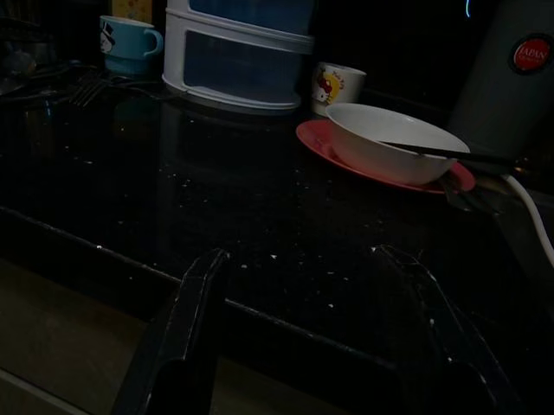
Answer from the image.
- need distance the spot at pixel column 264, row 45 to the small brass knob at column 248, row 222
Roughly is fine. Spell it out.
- small brass knob not found
- Point to a bowl.
- column 374, row 154
